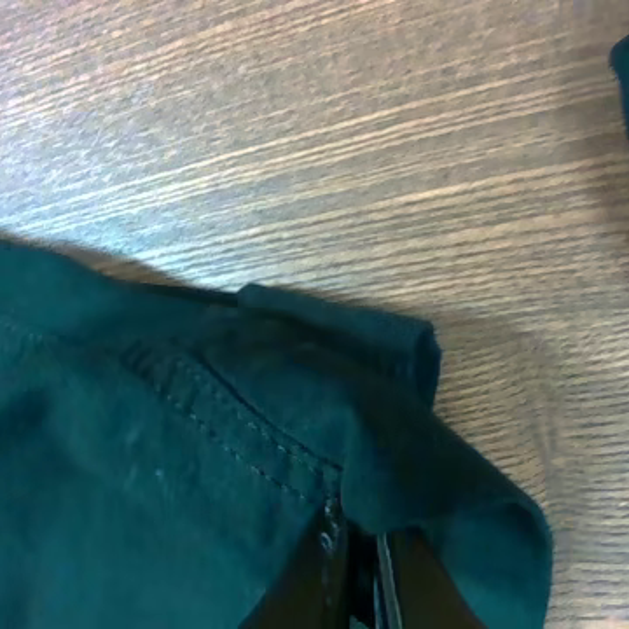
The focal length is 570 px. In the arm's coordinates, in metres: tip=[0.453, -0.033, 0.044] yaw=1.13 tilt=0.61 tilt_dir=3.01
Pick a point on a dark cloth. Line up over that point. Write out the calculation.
Dark cloth: at (95, 434)
Where the gripper would land: (415, 478)
Gap right in the image ≈ -0.094 m
Gap up in the image ≈ 0.009 m
Image right, in the arm's axes = (cos(yaw), sin(yaw)) = (cos(1.13), sin(1.13)) = (0.427, 0.904)
Image up, in the arm's axes = (-sin(yaw), cos(yaw)) = (-0.904, 0.427)
Move = gap right × image right + gap up × image up = -0.094 × (0.427, 0.904) + 0.009 × (-0.904, 0.427) = (-0.048, -0.081) m
Goal = tip + move = (0.453, -0.033) + (-0.048, -0.081) = (0.405, -0.114) m
Length of the move = √((-0.048)² + (-0.081)²) = 0.094 m
Lined up already (within 0.02 m)? 0.094 ≥ 0.02, so no
